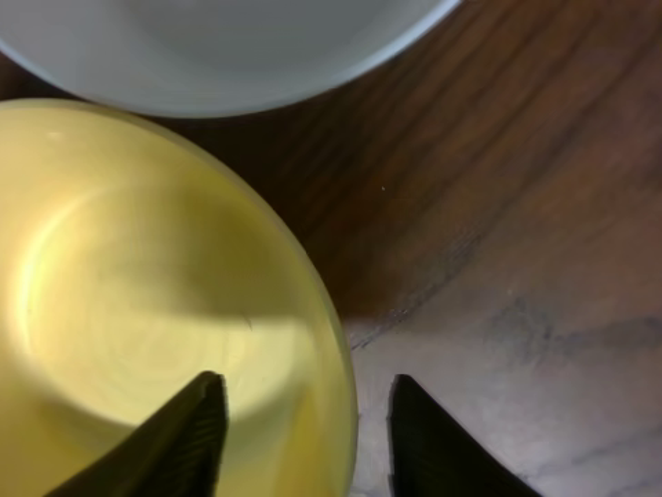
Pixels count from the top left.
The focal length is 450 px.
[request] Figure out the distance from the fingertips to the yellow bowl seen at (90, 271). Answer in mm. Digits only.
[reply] 78
